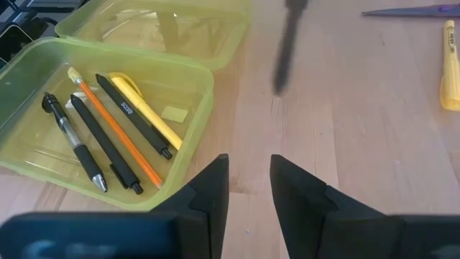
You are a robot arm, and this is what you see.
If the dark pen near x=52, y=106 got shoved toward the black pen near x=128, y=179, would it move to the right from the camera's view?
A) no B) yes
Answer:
B
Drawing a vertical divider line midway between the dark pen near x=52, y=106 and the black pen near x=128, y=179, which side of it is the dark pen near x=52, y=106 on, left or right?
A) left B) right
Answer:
A
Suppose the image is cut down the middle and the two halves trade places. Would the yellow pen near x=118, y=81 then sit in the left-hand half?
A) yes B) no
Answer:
B
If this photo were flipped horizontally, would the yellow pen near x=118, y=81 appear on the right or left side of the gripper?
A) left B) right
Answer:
B
